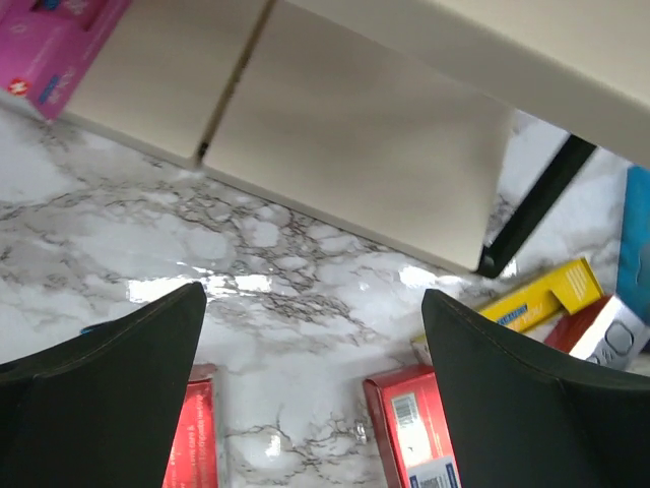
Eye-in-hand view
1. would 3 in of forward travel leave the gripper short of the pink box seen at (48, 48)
Yes
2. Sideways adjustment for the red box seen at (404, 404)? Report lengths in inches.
Maybe 2.4 in to the right.
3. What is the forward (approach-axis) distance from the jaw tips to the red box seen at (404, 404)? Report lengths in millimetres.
The red box seen at (404, 404): 14 mm.
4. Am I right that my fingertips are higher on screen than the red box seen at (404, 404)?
Yes.
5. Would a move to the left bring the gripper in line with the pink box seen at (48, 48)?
Yes
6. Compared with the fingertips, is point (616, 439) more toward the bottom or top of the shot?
Point (616, 439) is nearer the bottom of the shot than the fingertips.
